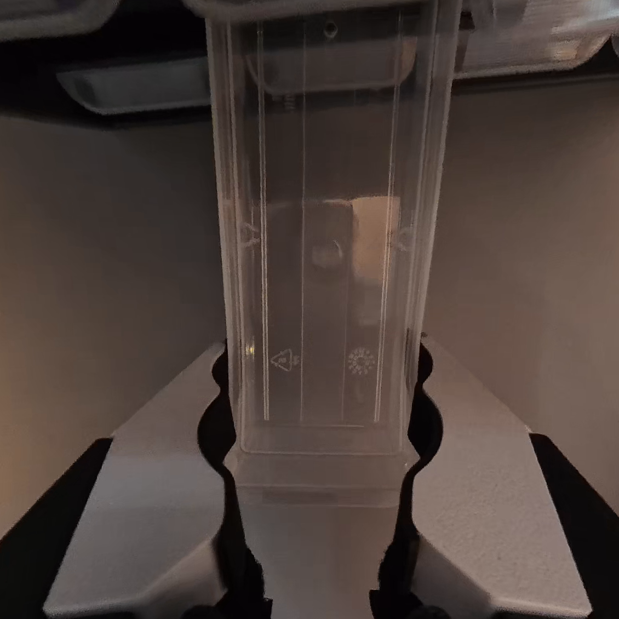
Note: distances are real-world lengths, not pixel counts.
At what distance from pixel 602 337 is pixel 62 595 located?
0.265 metres

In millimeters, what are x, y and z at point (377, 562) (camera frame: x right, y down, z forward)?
(49, 181, 286)

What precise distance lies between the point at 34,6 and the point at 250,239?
0.069 meters

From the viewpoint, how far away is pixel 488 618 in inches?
2.16

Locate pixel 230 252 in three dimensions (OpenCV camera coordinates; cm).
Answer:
(-2.1, -1.4, 12.8)

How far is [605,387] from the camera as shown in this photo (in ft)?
0.797

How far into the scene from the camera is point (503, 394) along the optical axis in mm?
246

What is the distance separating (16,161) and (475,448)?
9.17 inches

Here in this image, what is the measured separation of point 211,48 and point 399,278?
0.238 ft

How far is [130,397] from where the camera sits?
25.3cm

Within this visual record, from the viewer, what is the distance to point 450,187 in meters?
0.217

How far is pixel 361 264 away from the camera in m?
0.138

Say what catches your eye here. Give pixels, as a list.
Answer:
- clear drawer (321, 222)

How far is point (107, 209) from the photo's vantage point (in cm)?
22.4

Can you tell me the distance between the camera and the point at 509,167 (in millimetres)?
213

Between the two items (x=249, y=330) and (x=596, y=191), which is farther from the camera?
(x=596, y=191)
